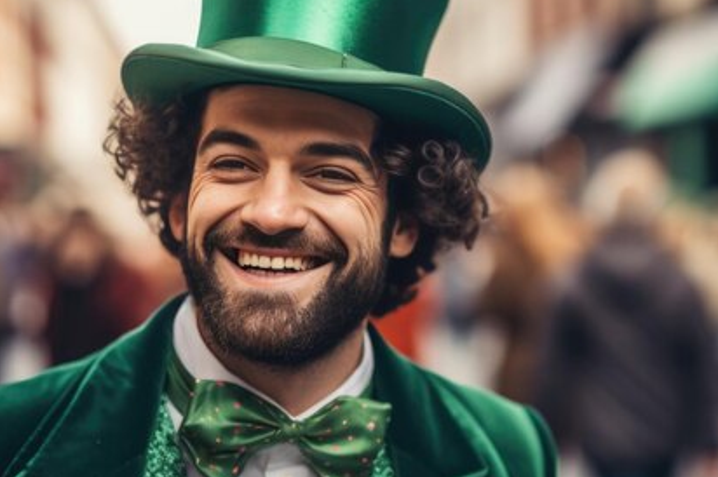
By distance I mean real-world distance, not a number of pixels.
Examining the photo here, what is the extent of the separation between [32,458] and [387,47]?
944 mm

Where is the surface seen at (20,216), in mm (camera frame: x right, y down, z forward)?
(-5306, -341, 16328)

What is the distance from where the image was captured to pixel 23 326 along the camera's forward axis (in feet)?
39.7

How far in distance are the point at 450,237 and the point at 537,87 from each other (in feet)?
66.2

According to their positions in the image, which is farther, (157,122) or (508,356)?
(508,356)

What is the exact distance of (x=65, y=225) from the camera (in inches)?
232

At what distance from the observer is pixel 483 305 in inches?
251

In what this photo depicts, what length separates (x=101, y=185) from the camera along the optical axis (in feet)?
36.3

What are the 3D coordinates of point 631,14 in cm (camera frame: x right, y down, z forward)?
(496, -408, 1884)

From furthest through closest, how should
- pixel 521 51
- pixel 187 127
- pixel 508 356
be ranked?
pixel 521 51
pixel 508 356
pixel 187 127

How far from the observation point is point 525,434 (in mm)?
2103

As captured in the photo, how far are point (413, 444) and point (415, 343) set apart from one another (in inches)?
129

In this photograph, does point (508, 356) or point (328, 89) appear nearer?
point (328, 89)

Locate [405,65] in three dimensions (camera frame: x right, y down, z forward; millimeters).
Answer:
(84, -317, 1896)

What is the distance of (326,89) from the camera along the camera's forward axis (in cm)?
172

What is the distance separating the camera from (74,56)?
7885 centimetres

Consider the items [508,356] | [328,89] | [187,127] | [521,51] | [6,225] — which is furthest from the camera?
[521,51]

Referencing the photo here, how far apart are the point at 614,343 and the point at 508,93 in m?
22.2

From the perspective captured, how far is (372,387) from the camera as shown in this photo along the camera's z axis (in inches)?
81.5

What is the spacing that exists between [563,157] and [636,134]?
1.53 meters

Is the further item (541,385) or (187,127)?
(541,385)

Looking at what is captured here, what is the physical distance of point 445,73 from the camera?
45.8 m

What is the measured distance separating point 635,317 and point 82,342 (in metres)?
3.01
